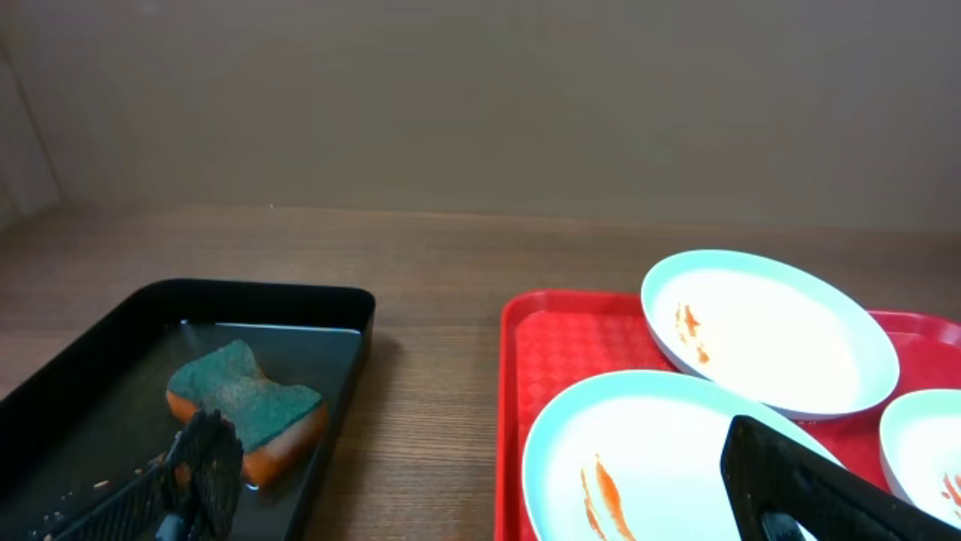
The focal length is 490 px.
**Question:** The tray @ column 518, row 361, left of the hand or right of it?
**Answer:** right

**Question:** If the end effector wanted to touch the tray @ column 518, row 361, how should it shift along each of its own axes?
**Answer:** right 2.8 cm; down 15.2 cm; forward 23.2 cm

